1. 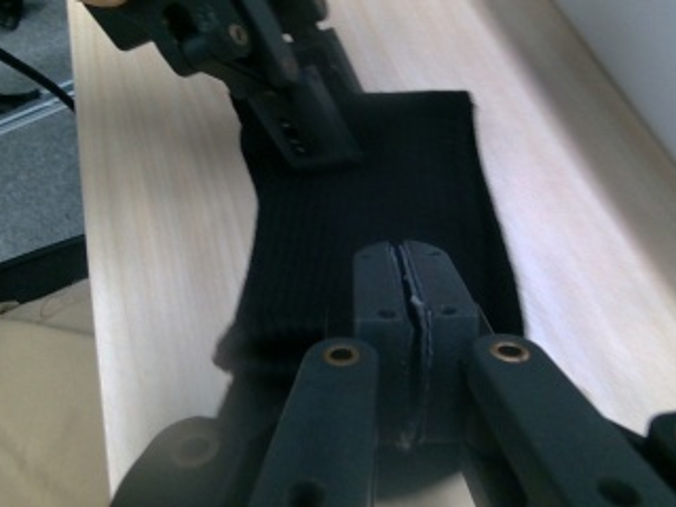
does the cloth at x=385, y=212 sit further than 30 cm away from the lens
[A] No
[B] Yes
[A]
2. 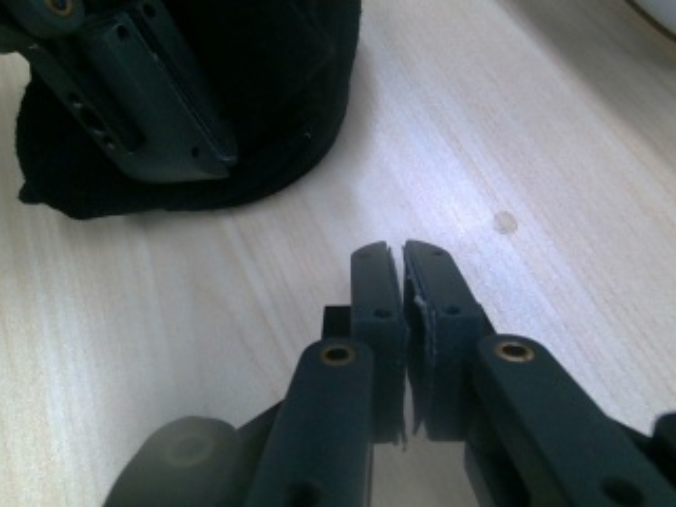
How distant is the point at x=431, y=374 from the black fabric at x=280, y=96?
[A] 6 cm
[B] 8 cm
[B]
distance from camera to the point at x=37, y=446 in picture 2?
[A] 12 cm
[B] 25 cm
[A]
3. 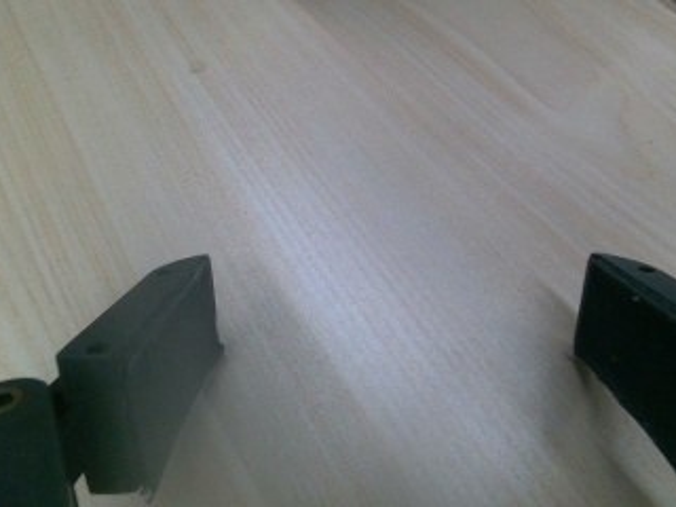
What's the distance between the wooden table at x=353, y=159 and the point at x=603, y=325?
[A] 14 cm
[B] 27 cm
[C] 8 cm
[C]
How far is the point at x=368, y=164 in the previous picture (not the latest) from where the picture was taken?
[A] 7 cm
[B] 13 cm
[B]
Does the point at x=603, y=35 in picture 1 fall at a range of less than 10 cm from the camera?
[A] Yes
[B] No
[B]
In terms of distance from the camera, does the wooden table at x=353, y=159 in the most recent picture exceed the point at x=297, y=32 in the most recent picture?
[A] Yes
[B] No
[B]
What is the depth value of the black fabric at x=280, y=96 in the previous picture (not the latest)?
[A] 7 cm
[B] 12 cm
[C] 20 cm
[B]
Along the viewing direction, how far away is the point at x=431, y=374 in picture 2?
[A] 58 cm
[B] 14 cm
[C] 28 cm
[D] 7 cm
[D]
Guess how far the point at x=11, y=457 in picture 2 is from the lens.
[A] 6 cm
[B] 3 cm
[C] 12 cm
[C]
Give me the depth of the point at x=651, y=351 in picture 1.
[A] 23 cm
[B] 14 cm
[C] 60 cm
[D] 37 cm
[B]
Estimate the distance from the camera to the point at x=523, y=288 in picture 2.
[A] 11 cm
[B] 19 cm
[A]
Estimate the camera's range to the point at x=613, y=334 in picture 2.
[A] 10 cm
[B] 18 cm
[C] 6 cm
[A]
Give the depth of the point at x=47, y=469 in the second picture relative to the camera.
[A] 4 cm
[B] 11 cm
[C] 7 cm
[B]
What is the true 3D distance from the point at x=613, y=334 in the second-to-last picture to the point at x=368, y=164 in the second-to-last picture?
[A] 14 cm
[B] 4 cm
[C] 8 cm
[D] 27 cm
[C]
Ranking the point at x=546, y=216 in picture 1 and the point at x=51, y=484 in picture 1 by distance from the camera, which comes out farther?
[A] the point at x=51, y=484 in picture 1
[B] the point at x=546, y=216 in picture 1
[A]
